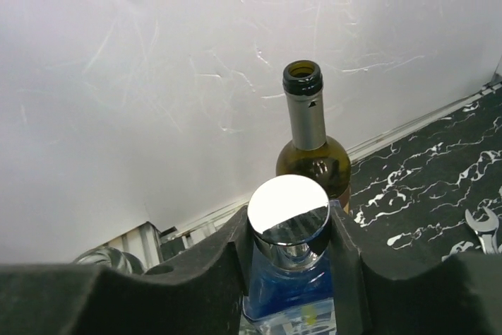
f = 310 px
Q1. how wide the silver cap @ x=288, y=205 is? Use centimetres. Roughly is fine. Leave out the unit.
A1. 3

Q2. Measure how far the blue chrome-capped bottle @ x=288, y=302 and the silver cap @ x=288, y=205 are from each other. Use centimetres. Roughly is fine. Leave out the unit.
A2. 5

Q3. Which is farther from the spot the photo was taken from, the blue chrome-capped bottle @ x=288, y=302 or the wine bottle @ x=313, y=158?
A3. wine bottle

